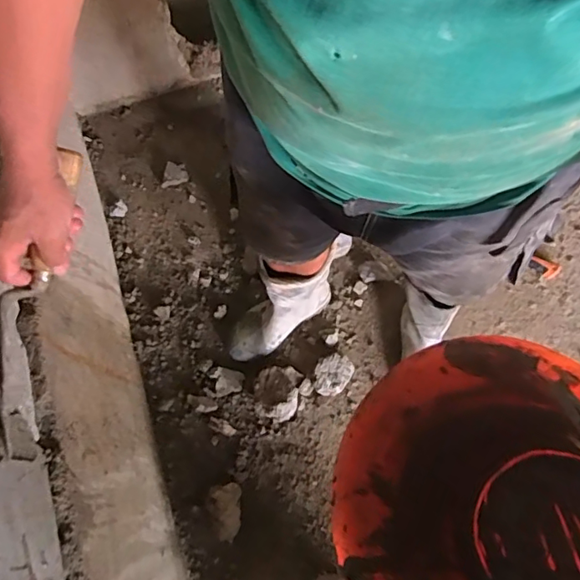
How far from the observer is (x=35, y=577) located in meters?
0.522

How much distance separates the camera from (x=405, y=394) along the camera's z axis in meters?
0.557

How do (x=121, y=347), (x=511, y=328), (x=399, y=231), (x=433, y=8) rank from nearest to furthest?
(x=433, y=8) < (x=399, y=231) < (x=121, y=347) < (x=511, y=328)

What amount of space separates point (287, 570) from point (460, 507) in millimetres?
573

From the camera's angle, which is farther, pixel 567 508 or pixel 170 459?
pixel 170 459

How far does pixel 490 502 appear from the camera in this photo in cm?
60.7

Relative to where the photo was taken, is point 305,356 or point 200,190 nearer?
point 305,356

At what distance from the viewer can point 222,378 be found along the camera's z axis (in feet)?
3.815

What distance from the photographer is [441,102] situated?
0.837ft

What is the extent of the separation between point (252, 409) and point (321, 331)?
0.242 meters

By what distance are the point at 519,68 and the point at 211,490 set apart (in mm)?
1014

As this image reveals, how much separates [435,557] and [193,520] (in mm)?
619

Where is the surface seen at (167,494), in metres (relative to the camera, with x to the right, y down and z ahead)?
(-0.258, 0.430, 1.076)

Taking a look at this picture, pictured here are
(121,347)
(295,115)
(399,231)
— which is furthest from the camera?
(121,347)

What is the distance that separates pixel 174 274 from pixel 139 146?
39.2cm

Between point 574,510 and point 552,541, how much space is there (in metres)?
0.041

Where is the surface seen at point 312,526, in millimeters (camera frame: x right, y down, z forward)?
(48, 492, 1073)

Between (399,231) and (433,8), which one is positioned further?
(399,231)

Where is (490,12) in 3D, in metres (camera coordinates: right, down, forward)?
(0.085, -0.117, 0.216)

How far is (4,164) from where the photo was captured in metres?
0.447

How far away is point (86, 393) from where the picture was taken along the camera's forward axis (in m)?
0.799

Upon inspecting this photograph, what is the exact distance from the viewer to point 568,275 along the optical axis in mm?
1279

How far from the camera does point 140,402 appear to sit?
1085 mm
